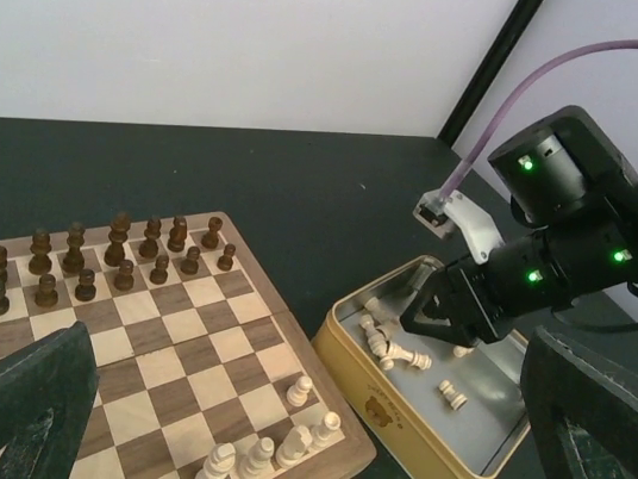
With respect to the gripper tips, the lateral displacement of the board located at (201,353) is 8.8cm to the left.
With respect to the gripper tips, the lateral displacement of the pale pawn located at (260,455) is 3.2cm to the left.
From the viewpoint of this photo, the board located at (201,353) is 37.3cm away.
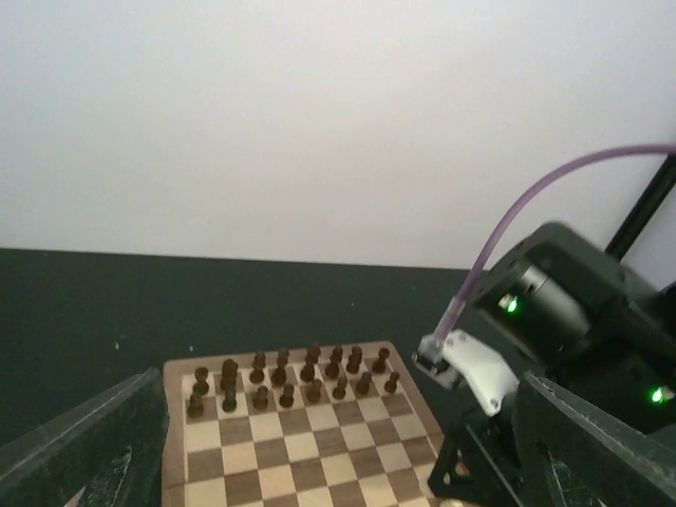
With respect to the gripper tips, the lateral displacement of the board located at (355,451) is 1.3cm to the right.
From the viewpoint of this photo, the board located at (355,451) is 41.7cm away.
